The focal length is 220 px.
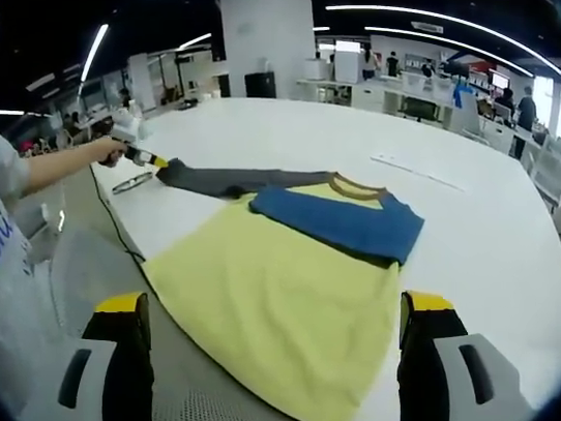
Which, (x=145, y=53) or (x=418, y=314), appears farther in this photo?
(x=145, y=53)

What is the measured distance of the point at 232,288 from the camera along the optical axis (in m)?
0.286

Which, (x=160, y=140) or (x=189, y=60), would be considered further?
(x=189, y=60)

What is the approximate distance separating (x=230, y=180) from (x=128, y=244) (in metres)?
0.281

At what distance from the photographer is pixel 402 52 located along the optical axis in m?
4.417

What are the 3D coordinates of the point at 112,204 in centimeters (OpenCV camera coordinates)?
(-46.1, -1.1, 47.3)

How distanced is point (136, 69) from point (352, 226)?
21.008 ft

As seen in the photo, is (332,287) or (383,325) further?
(332,287)

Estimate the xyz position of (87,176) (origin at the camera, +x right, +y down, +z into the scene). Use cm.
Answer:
(-82.7, -13.4, 65.9)

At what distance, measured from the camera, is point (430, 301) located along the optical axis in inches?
3.25

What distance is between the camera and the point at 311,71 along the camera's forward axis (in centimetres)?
228.3

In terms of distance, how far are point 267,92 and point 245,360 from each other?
9.509ft

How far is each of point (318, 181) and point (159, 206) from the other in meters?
0.369

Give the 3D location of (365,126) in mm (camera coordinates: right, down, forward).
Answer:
(352, -339, 803)

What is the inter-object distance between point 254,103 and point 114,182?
0.983m

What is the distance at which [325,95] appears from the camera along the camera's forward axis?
2.812 meters

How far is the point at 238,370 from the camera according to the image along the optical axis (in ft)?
0.638

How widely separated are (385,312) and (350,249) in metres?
0.120

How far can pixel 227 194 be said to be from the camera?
472 millimetres

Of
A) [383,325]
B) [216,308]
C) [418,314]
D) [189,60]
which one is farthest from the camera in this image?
[189,60]

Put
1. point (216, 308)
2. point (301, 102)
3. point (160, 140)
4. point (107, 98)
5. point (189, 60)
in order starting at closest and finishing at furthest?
1. point (216, 308)
2. point (160, 140)
3. point (301, 102)
4. point (107, 98)
5. point (189, 60)

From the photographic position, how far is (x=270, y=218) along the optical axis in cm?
39.7

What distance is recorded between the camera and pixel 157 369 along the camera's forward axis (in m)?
0.183
